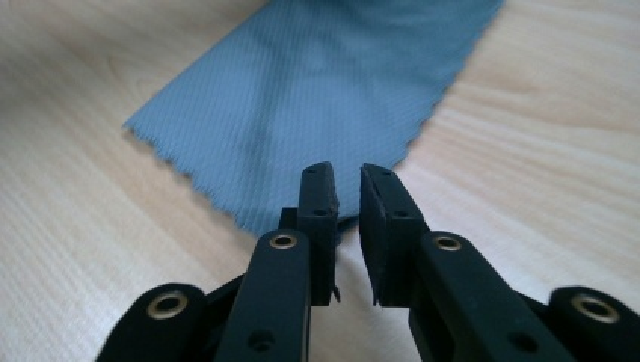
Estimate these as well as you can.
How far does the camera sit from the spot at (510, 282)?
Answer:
Approximately 11.7 centimeters.
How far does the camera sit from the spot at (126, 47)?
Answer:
Approximately 19.7 centimeters.
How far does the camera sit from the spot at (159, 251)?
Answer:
Approximately 12.6 centimeters.
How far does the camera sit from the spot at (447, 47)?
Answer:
Approximately 19.2 centimeters.
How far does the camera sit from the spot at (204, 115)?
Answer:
Approximately 16.4 centimeters.
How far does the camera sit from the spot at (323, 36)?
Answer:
Approximately 19.7 centimeters.
